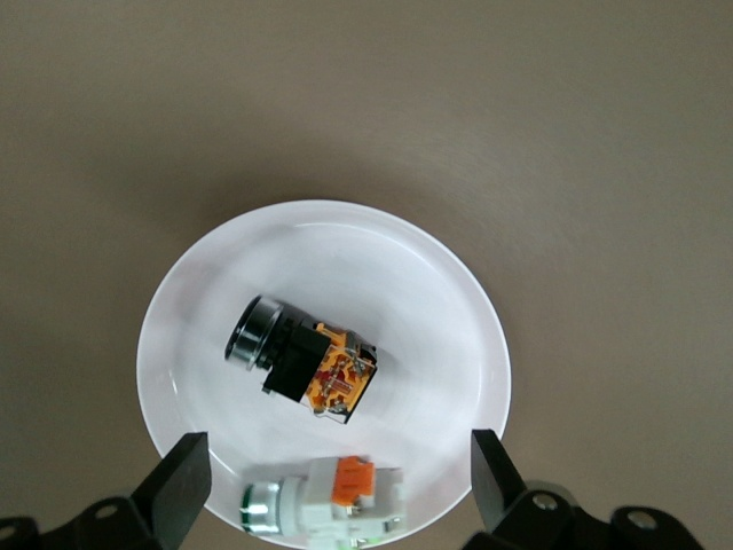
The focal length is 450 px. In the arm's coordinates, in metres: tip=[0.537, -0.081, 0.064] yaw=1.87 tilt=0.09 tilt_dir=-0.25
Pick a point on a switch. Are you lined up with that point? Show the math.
Switch: at (304, 363)
Spot straight below the gripper: (348, 390)
Error right in the image: about -0.020 m
Error up in the image: about 0.014 m
Image right, in the arm's axes = (cos(yaw), sin(yaw)) = (cos(1.87), sin(1.87)) = (-0.295, 0.956)
Image up, in the arm's axes = (-sin(yaw), cos(yaw)) = (-0.956, -0.295)
Move = error right * image right + error up * image up = -0.020 * (-0.295, 0.956) + 0.014 * (-0.956, -0.295) = (-0.007, -0.023) m
New position = tip + move = (0.537, -0.081) + (-0.007, -0.023) = (0.530, -0.104) m
Length of the move = sqrt((-0.007)^2 + (-0.023)^2) = 0.024 m
Lined up (within 0.02 m)? 0.024 >= 0.02, so no
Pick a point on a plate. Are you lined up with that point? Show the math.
Plate: at (458, 311)
Spot straight below the gripper: (348, 390)
Error right in the image: about 0.053 m
Error up in the image: about 0.031 m
Image right, in the arm's axes = (cos(yaw), sin(yaw)) = (cos(1.87), sin(1.87)) = (-0.295, 0.956)
Image up, in the arm's axes = (-sin(yaw), cos(yaw)) = (-0.956, -0.295)
Move = error right * image right + error up * image up = 0.053 * (-0.295, 0.956) + 0.031 * (-0.956, -0.295) = (-0.045, 0.042) m
New position = tip + move = (0.537, -0.081) + (-0.045, 0.042) = (0.492, -0.039) m
Length of the move = sqrt((-0.045)^2 + 0.042^2) = 0.062 m
Lined up (within 0.02 m)? 0.062 >= 0.02, so no
